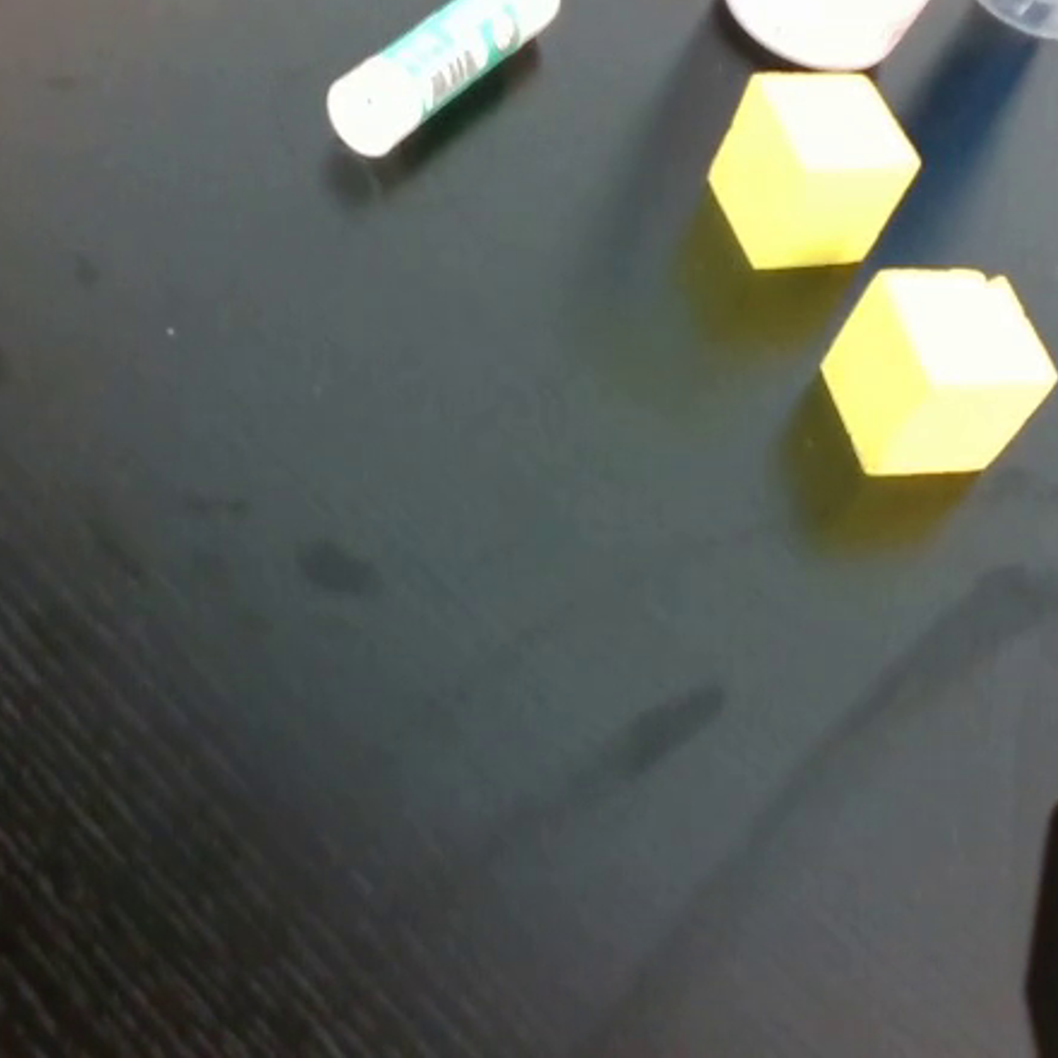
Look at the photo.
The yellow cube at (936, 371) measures 49 mm across.
